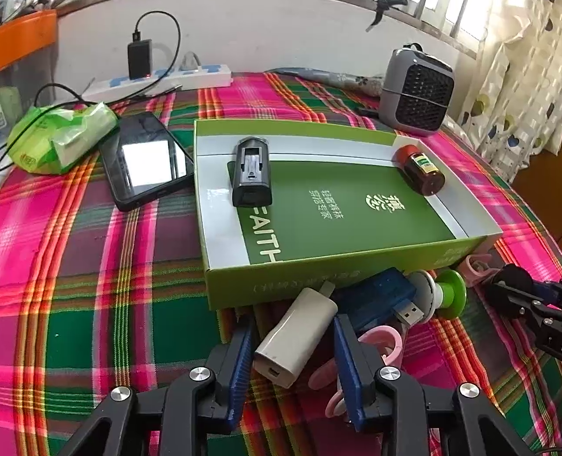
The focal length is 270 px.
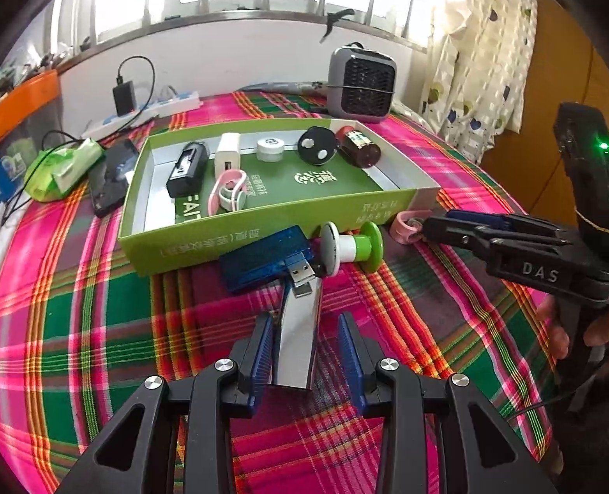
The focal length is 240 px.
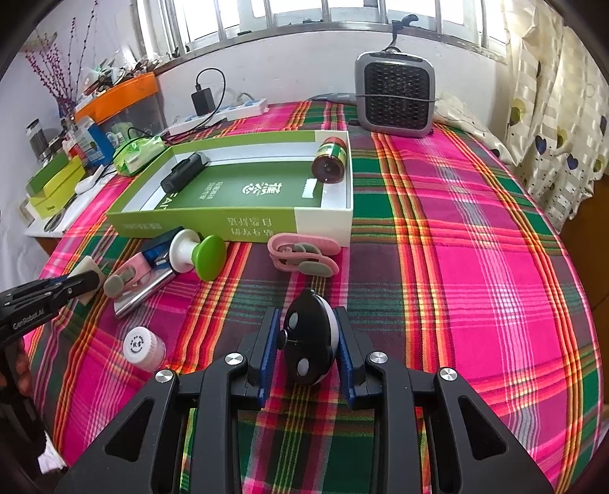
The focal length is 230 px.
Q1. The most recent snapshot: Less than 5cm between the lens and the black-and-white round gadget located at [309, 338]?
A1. No

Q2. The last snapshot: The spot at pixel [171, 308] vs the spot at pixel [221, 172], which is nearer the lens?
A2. spot at pixel [171, 308]

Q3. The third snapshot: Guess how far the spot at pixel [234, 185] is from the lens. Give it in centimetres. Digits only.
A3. 23.6

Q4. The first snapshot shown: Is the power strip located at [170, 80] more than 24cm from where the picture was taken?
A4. Yes

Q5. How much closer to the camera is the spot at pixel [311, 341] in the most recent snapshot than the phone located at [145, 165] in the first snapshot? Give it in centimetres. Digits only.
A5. 10.9

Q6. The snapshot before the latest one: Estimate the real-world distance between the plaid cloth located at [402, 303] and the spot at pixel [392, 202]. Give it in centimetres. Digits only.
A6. 7.5

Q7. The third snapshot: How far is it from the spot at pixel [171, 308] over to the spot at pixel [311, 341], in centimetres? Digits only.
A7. 11.3

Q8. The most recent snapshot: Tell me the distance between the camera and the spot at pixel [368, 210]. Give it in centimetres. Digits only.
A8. 19.5

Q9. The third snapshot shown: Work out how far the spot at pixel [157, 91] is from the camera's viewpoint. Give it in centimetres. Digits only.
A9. 48.8

